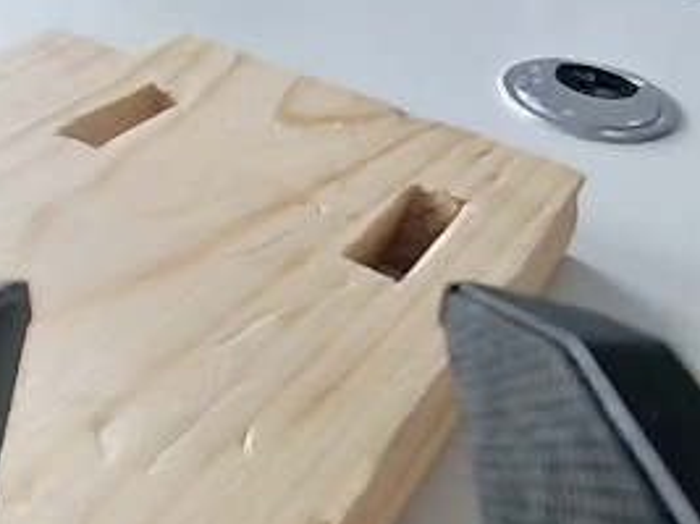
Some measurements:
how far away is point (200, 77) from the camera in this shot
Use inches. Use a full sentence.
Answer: The distance between the lens and point (200, 77) is 9.0 in.
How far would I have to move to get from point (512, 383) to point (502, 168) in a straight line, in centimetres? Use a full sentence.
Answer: The 3D distance between point (512, 383) and point (502, 168) comes to 12.7 cm.
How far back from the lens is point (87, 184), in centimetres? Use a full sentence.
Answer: In camera coordinates, point (87, 184) has a depth of 17.9 cm.
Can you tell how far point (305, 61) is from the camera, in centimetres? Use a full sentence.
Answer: Measured from the camera, point (305, 61) is 30.1 cm away.
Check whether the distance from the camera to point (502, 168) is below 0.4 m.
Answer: yes
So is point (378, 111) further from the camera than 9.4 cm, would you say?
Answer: yes
